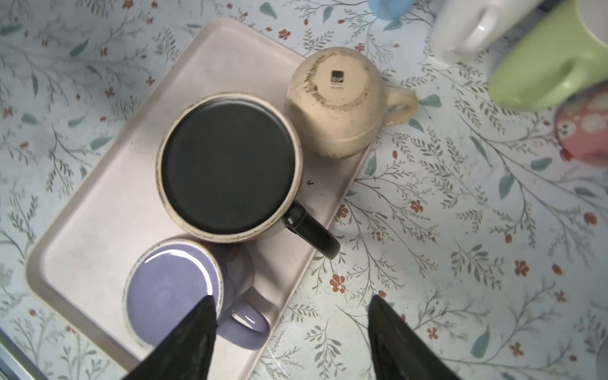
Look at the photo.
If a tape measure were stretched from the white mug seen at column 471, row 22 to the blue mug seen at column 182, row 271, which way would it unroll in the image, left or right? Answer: left
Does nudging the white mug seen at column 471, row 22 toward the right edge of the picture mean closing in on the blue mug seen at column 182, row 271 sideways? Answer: no
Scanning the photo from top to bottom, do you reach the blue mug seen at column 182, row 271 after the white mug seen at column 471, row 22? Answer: yes
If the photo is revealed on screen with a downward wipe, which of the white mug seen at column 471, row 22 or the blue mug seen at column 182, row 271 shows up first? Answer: the white mug
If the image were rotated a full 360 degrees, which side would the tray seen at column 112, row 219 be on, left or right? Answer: left
